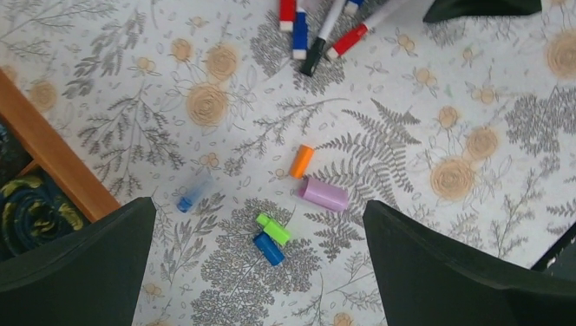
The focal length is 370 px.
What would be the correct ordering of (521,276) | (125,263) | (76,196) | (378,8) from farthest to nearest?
1. (378,8)
2. (76,196)
3. (125,263)
4. (521,276)

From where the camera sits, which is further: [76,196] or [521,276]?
[76,196]

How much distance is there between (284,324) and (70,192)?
0.236m

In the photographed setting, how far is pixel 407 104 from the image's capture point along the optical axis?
0.345m

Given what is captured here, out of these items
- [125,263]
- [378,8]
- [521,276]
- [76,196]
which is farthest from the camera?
[378,8]

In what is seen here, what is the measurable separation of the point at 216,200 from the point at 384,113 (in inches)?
6.97

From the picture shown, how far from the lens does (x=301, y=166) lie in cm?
34.2

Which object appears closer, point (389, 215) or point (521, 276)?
point (521, 276)

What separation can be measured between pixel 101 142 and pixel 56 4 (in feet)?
0.441

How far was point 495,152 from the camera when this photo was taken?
0.351 m

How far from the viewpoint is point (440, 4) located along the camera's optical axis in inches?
10.64

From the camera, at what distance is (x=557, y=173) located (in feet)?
1.160

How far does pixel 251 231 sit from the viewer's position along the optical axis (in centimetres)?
36.0

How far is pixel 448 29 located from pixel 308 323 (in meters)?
0.305

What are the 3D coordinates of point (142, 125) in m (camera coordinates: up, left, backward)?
(0.036, 0.138, -0.346)

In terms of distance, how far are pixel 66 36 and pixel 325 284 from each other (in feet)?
1.124

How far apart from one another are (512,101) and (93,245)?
0.364 metres

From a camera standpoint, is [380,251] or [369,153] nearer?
[380,251]

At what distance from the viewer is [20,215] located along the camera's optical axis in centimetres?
31.4

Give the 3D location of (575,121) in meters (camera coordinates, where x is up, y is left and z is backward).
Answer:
(0.037, -0.258, -0.348)

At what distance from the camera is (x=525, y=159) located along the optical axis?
0.352m

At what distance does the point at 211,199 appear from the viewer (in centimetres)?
35.5

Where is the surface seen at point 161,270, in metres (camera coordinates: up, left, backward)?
(-0.107, 0.126, -0.364)
